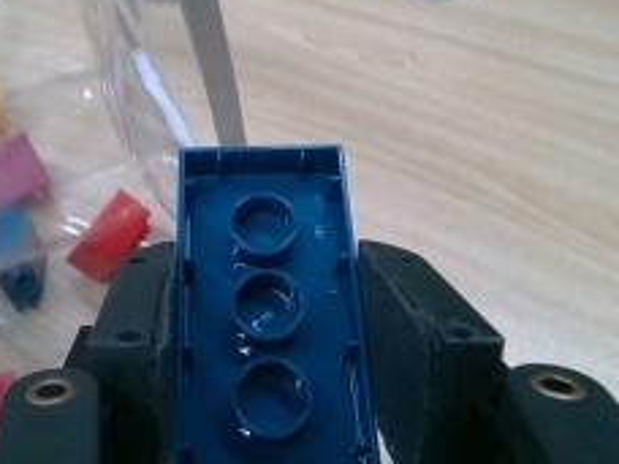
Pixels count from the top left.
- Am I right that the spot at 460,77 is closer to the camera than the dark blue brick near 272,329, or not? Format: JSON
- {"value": false}
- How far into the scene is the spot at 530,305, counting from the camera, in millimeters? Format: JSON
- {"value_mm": 271}
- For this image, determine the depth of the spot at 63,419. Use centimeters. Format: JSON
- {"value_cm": 5.8}
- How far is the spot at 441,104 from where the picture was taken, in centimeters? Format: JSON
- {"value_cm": 34.8}
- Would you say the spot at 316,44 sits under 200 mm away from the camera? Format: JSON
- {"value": false}
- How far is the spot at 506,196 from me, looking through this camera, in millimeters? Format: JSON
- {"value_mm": 308}
